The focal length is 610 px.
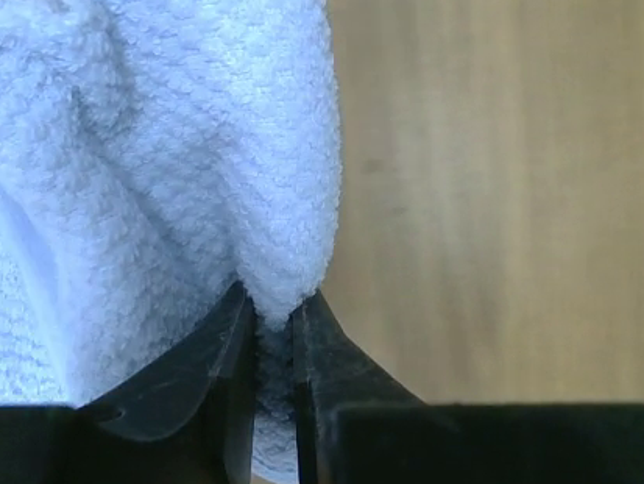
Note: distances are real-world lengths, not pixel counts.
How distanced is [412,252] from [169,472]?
0.122 meters

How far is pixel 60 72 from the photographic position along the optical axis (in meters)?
0.113

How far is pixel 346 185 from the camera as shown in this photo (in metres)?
0.159

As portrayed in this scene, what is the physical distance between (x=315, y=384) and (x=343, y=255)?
0.267 feet

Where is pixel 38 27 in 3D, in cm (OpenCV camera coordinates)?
(-5.2, -3.9, 10.9)

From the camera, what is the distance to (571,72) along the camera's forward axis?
160 mm

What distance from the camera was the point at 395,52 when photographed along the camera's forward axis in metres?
0.151

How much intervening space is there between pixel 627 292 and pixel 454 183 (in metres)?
0.066

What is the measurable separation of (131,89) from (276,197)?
0.037 meters

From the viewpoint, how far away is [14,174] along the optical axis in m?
0.115

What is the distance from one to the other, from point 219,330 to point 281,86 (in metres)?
0.049

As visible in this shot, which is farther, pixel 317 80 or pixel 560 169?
pixel 560 169

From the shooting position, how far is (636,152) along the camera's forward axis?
0.170m

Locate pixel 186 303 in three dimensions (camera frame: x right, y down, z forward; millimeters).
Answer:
(-30, 14, 136)

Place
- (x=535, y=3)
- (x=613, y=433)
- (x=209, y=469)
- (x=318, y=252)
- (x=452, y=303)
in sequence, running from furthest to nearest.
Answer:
(x=452, y=303), (x=535, y=3), (x=318, y=252), (x=209, y=469), (x=613, y=433)

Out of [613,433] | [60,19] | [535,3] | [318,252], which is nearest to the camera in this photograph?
[613,433]

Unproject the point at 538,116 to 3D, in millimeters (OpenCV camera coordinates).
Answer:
(57, -33, 162)

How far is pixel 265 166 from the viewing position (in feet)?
0.404

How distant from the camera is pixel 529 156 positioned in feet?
0.543

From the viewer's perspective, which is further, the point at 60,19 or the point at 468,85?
the point at 468,85

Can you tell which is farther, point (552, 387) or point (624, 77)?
point (552, 387)

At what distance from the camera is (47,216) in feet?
0.391

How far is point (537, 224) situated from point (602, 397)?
64 millimetres
